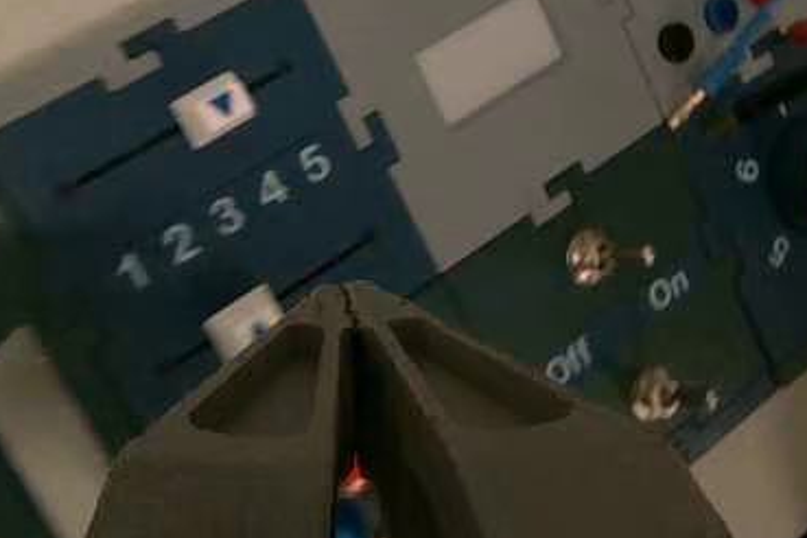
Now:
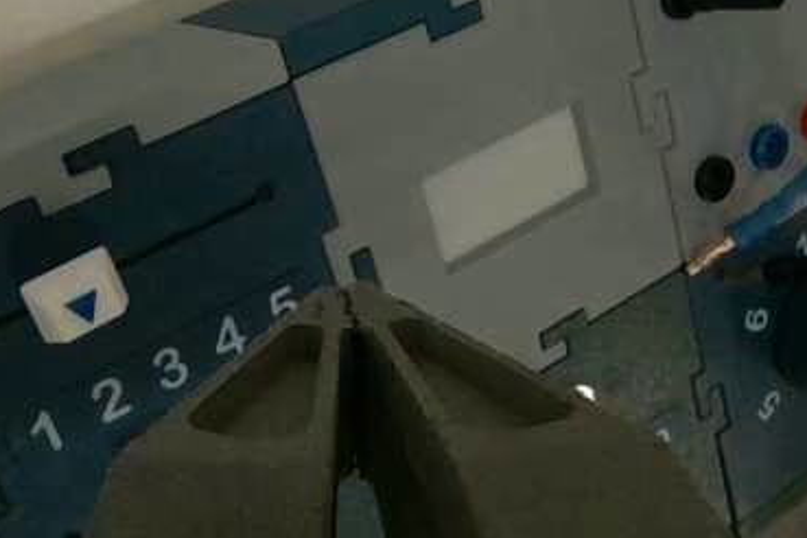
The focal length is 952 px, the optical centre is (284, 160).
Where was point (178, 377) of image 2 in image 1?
[234, 222]
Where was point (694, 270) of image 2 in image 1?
[675, 123]
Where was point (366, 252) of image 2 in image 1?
[377, 115]
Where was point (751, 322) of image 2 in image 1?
[743, 173]
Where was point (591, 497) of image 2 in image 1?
on the gripper
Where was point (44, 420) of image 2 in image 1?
[129, 262]
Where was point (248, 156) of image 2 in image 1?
[266, 38]
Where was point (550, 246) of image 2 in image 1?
[538, 107]
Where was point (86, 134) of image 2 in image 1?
[135, 26]
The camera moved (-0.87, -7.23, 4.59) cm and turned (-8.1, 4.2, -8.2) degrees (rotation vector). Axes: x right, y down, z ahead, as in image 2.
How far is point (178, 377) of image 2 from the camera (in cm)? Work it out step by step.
Same point in image 1: (234, 222)
Lens distortion: small
With the camera's turn undone = (234, 222) rotated by (8.1, -4.2, 8.2) degrees = (165, 75)
Shift in y = 75 - 377 = -302 px
Pixels from centre = 75 - 160 = -85 px
Depth = (focal length * move down - pixels from centre * move ahead) / shift = (952 * (-7.23) - (-85) * 4.59) / (-302) = (-6882.96 - (-390.15)) / (-302) = -6492.81 / (-302) = 21.5 cm
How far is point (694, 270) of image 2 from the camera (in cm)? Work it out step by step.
Same point in image 1: (675, 123)
Lens distortion: small
With the camera's turn undone = (675, 123) rotated by (8.1, -4.2, 8.2) degrees = (610, 41)
Shift in y = 41 - 270 = -229 px
Pixels from centre = 41 - 160 = -119 px
Depth = (focal length * move down - pixels from centre * move ahead) / shift = (952 * (-7.23) - (-119) * 4.59) / (-229) = (-6882.96 - (-546.21)) / (-229) = -6336.75 / (-229) = 27.7 cm
